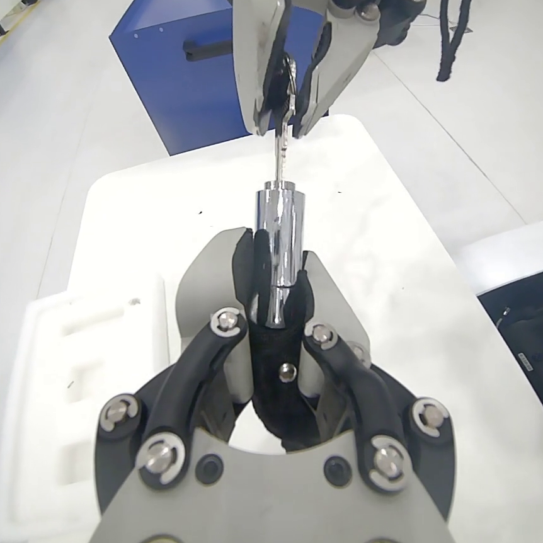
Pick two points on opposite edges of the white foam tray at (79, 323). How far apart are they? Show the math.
Physical size ~ 28.9 cm
Opposite edges: (59, 535), (104, 290)
Size in the image = sqrt((104 - 59)**2 + (535 - 290)**2) = 249 px
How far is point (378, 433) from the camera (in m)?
0.063
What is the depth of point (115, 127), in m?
1.918
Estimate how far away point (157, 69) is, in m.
0.588
